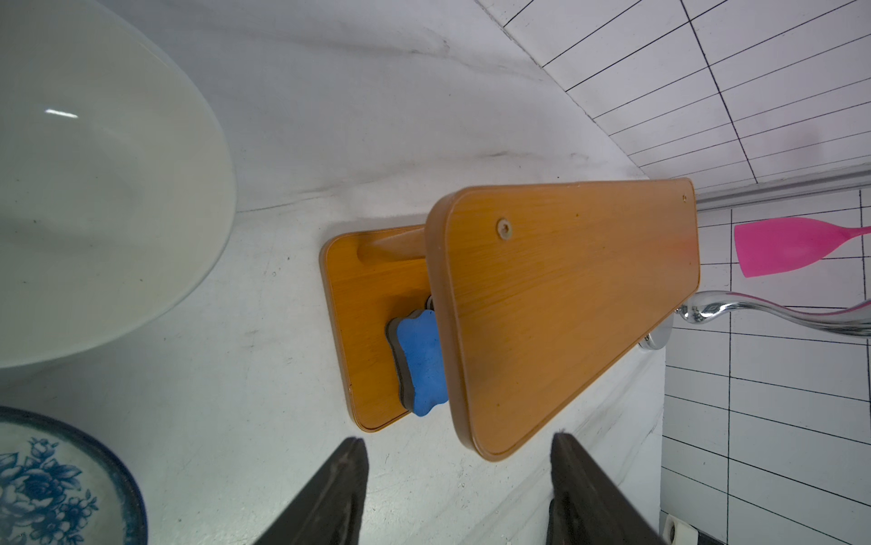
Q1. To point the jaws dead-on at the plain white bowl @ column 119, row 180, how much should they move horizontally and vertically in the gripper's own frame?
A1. Shift 16.2 centimeters to the left and 5.9 centimeters up.

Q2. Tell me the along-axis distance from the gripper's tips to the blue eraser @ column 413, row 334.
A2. Close to 11.7 centimeters.

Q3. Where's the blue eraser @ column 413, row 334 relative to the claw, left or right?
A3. I'd say left.

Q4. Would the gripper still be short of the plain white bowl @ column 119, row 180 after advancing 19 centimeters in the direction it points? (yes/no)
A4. No.

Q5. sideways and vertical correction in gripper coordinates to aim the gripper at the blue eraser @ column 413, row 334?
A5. Aligning the claw with the blue eraser @ column 413, row 334 in the gripper's own frame takes 2.7 centimeters to the left and 4.8 centimeters down.

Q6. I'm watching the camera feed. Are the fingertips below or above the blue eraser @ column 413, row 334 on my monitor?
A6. The fingertips appear below the blue eraser @ column 413, row 334 in the shot.

